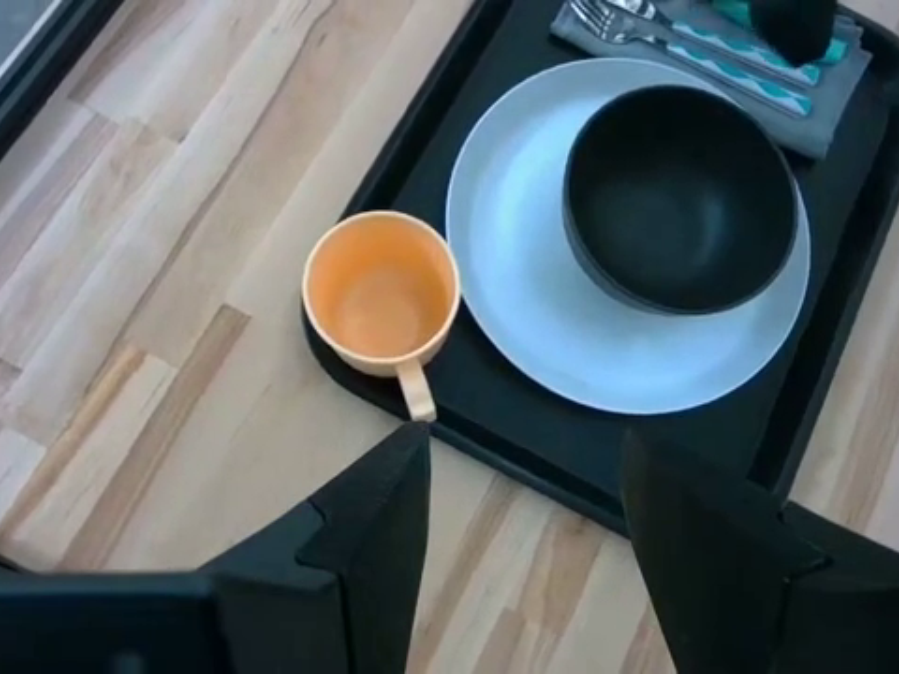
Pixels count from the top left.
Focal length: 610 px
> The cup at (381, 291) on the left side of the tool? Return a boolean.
true
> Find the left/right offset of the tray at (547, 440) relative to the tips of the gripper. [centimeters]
Roughly 4.1 centimeters right.
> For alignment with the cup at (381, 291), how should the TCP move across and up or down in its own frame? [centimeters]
Go 7.1 centimeters left and 5.0 centimeters down.
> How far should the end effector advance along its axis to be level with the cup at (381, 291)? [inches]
Roughly 11.5 inches.
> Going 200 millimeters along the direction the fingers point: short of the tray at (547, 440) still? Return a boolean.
true
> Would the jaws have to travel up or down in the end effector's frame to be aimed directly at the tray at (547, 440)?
You'd move down.
